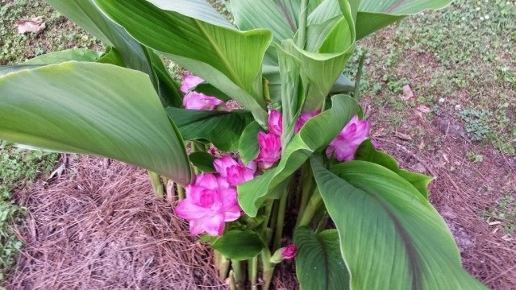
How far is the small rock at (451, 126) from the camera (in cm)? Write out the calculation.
Edge pixels: (435, 125), (463, 128)
Actual span ~ 10.7 cm
Span in pixels = sqrt((463 - 435)**2 + (128 - 125)**2) = 28 px
Focal length ~ 480 px
Depth = focal length * actual span / span in pixels = 480 * 10.7 / 28 = 183.4 cm
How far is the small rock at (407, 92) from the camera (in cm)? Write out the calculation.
Edge pixels: (407, 84), (407, 100)
Actual span ~ 6.4 cm
Span in pixels = 100 - 84 = 16 px
Depth = focal length * actual span / span in pixels = 480 * 6.4 / 16 = 192.0 cm
